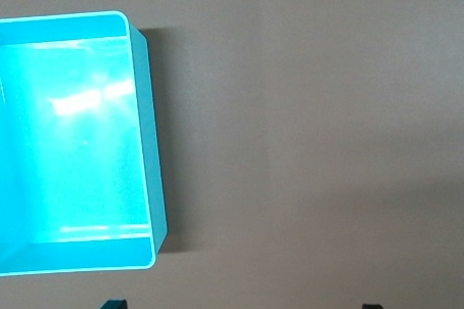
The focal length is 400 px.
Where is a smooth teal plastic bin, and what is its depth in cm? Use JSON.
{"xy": [47, 97], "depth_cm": 57.7}
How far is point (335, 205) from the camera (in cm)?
60.5
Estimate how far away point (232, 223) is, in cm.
61.1
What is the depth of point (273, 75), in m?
0.571
